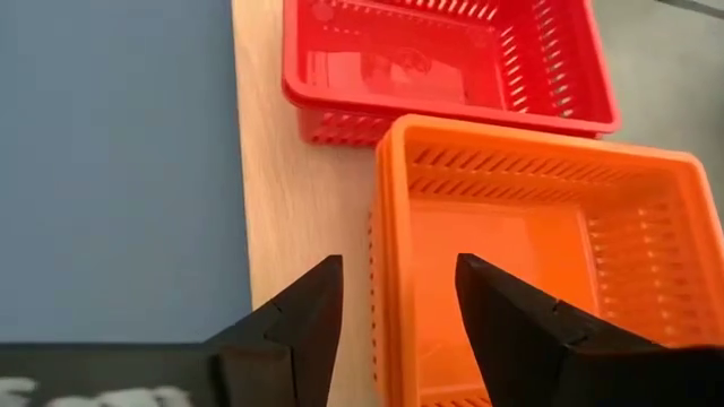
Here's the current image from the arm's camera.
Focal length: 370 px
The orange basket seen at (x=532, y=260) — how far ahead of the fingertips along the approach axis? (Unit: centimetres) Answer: 7.8 cm.
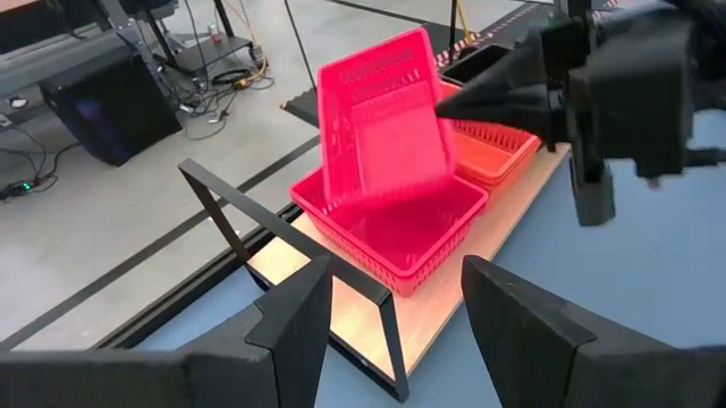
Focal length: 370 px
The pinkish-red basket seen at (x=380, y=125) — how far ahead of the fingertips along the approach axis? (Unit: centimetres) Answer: 30.3 cm.
